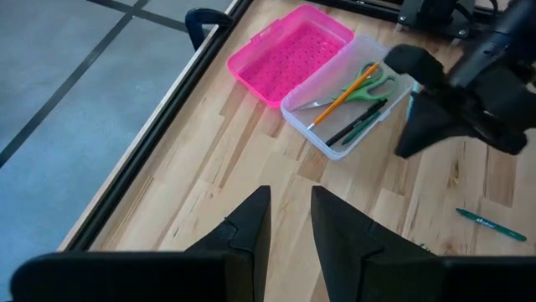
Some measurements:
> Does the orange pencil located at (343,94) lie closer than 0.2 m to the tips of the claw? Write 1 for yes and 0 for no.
0
